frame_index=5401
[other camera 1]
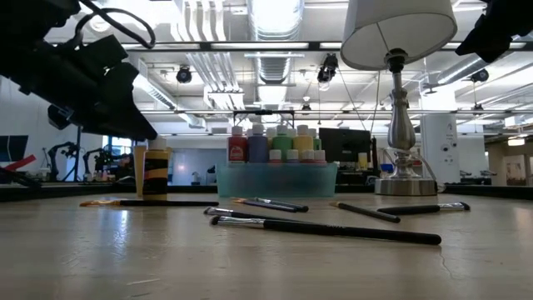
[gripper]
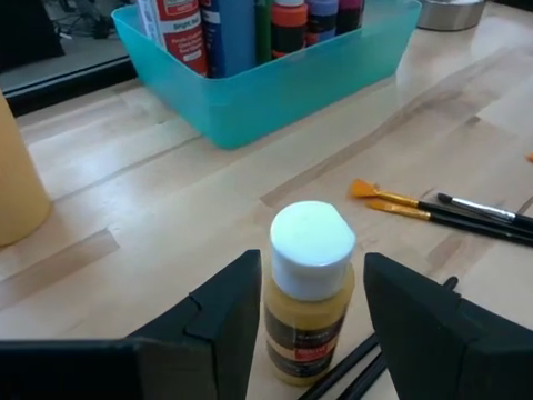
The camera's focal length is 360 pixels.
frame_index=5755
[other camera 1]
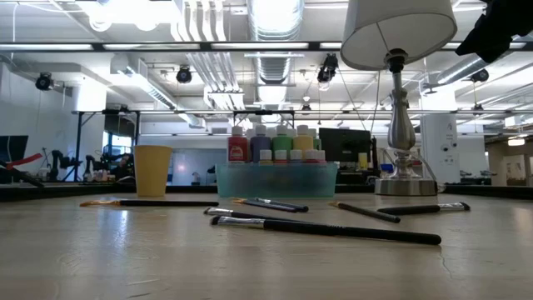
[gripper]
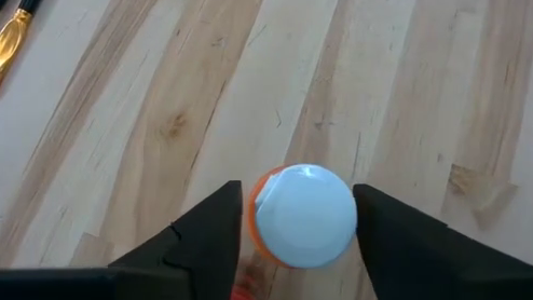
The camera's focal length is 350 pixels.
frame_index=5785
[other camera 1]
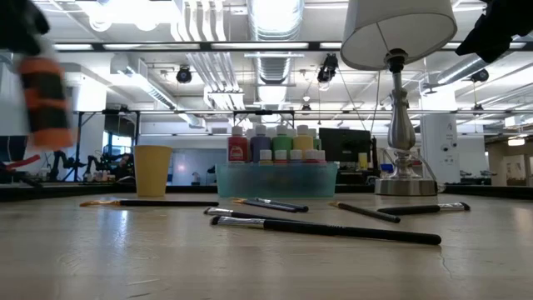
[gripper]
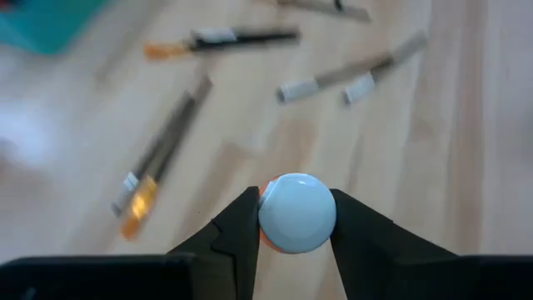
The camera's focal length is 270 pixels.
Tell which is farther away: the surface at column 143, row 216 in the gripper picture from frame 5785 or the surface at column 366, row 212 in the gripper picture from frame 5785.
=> The surface at column 143, row 216 in the gripper picture from frame 5785.
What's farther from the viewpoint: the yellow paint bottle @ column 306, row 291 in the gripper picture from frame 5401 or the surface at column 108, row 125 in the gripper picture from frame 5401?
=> The surface at column 108, row 125 in the gripper picture from frame 5401.
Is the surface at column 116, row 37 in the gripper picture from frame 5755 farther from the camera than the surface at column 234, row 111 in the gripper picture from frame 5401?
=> No.
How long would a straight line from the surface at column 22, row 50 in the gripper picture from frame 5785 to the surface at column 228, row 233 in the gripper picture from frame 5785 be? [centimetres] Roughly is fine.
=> 43 centimetres.
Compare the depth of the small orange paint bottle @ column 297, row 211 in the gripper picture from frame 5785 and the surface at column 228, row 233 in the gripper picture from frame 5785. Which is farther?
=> The small orange paint bottle @ column 297, row 211 in the gripper picture from frame 5785.
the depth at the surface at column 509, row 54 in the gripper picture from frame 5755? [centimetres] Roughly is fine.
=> 22 centimetres.
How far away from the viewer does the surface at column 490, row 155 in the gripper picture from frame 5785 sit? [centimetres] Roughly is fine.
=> 29 centimetres.
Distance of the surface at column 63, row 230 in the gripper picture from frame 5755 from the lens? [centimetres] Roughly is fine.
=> 19 centimetres.
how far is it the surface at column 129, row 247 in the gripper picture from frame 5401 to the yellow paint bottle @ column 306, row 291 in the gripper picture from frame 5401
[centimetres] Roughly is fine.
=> 16 centimetres.
